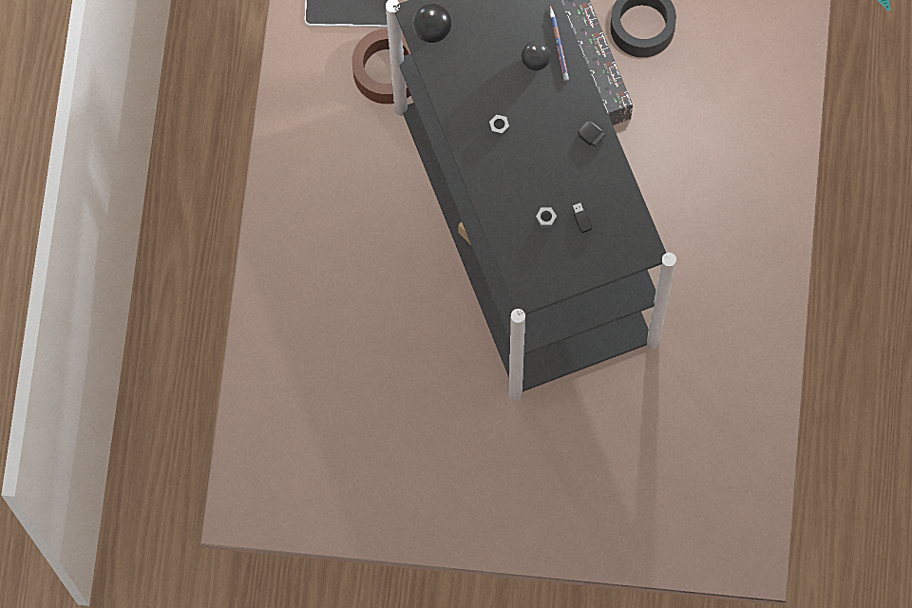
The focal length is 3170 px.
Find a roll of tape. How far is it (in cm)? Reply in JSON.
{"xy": [638, 44], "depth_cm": 507.0}
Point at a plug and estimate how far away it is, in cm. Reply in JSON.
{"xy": [591, 133], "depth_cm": 458.1}
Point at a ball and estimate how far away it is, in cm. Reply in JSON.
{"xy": [536, 55], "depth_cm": 458.1}
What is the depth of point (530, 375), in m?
4.960
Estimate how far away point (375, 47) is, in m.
5.102
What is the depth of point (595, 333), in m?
4.977
